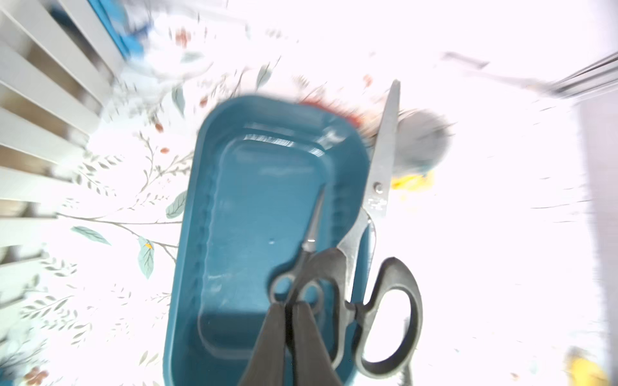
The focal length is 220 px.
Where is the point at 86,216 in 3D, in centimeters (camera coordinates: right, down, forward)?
(-18.9, 2.2, 19.4)

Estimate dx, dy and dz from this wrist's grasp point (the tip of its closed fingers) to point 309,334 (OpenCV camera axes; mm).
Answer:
(4, -8, -26)

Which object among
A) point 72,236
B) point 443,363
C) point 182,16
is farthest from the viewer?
point 443,363

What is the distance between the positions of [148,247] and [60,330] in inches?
3.45

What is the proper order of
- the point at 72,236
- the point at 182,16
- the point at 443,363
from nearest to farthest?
the point at 72,236 < the point at 182,16 < the point at 443,363

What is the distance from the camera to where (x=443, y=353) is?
0.921 feet

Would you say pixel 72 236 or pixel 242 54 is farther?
pixel 242 54

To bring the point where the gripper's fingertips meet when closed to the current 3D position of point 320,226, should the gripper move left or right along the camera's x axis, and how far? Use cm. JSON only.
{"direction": "right", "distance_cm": 2.6}

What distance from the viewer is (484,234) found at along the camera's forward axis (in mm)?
317

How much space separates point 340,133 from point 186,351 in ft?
0.818

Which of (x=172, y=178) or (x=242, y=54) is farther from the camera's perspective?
(x=242, y=54)

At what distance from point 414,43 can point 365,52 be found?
0.095 meters

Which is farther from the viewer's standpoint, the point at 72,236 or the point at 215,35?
the point at 215,35

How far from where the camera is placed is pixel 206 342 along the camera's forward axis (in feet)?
0.694

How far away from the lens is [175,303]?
0.543 feet

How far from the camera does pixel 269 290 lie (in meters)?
0.228

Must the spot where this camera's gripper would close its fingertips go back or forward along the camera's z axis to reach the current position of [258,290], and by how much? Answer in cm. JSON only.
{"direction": "forward", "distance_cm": 13.1}

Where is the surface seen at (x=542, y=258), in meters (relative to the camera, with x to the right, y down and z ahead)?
(0.393, 0.101, 0.345)

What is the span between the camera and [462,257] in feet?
0.993

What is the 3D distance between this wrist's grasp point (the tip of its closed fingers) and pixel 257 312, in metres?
0.152

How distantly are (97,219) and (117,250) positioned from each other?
0.032 metres

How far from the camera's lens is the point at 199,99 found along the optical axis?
230 millimetres

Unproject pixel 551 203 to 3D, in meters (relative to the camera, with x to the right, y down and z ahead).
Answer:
(0.429, 0.020, 0.363)

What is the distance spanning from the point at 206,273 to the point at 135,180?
10.8cm

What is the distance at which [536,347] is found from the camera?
32.6cm

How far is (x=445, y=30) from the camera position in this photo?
34.1 cm

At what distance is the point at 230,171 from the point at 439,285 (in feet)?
0.984
